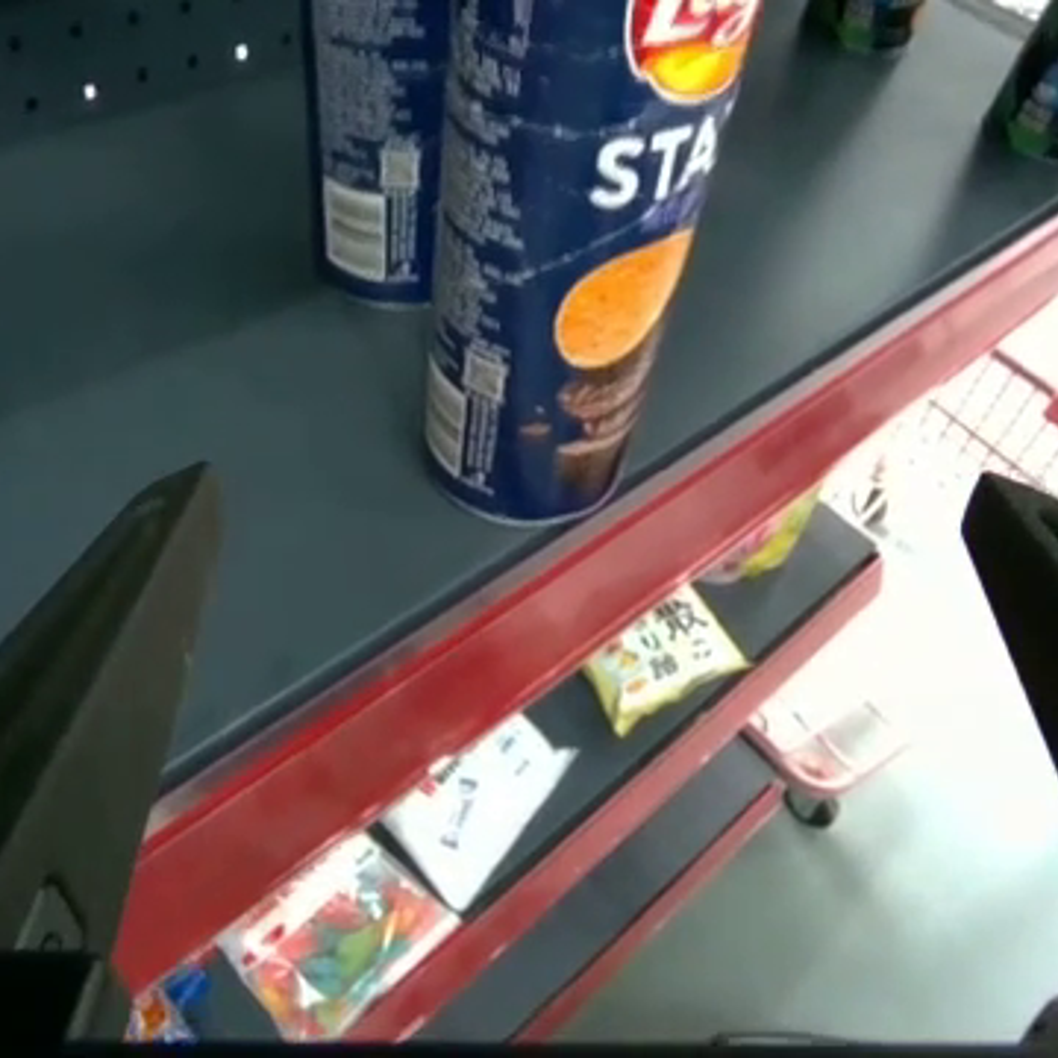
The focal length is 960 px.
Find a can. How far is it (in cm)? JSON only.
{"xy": [592, 101], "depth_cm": 21.1}
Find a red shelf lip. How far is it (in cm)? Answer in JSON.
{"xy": [310, 780], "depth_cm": 25.3}
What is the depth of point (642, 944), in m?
1.143
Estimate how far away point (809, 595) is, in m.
0.844
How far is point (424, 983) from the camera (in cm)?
61.4
